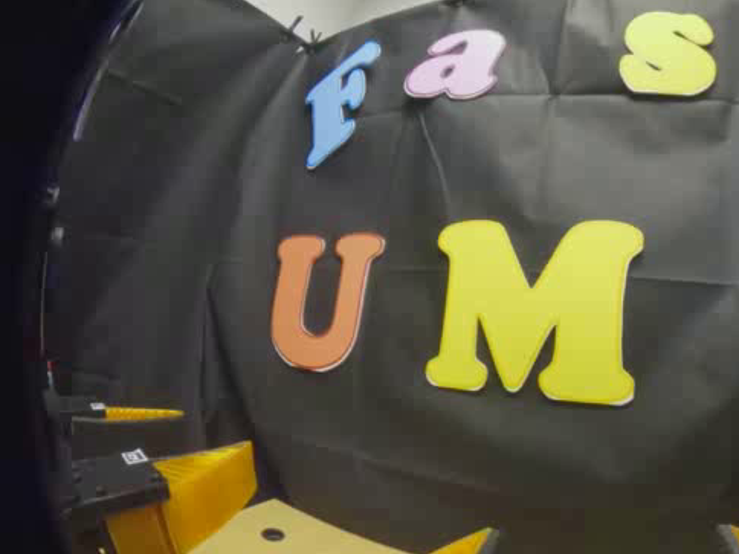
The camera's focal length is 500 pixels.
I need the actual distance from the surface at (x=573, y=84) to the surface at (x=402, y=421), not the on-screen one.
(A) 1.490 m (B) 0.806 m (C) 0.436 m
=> B
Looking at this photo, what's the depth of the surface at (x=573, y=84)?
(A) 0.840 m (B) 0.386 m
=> A
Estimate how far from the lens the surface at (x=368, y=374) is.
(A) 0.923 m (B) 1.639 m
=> A
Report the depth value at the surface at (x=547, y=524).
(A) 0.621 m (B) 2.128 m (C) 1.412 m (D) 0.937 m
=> A
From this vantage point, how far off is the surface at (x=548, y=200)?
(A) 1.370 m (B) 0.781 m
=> B
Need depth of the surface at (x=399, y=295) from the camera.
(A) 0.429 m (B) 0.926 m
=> B
